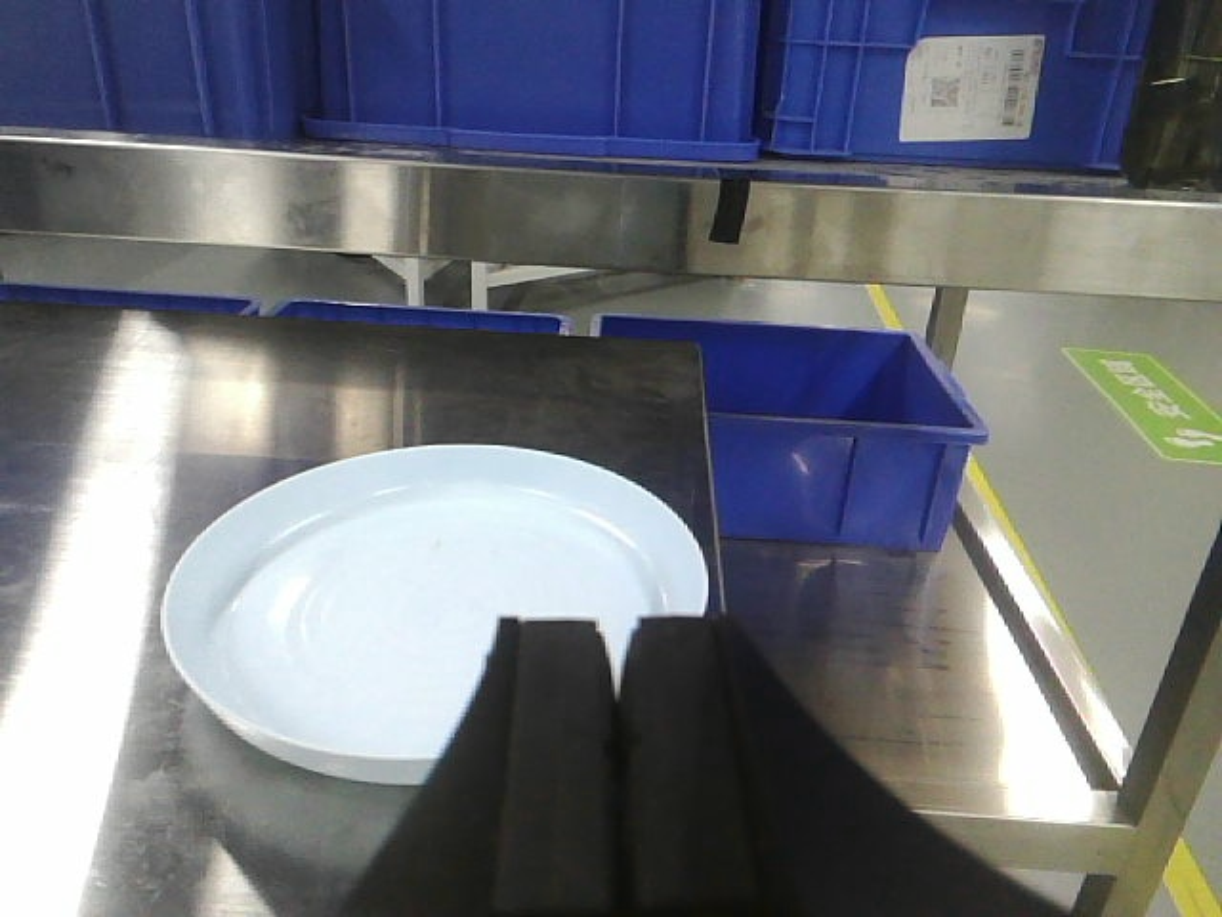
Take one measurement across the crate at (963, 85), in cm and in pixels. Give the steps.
True span: about 27.6 cm
Endpoints: (762, 85), (1137, 85)
Span in pixels = 1137 - 762 = 375 px
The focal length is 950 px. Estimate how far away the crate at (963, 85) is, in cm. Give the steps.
Depth = focal length * true span / span in pixels = 950 * 27.6 / 375 = 69.9 cm
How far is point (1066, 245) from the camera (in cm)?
57.2
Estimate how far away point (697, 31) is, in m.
0.724
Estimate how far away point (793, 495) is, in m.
1.120
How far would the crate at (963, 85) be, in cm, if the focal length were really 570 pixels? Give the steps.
Depth = focal length * true span / span in pixels = 570 * 27.6 / 375 = 42.0 cm
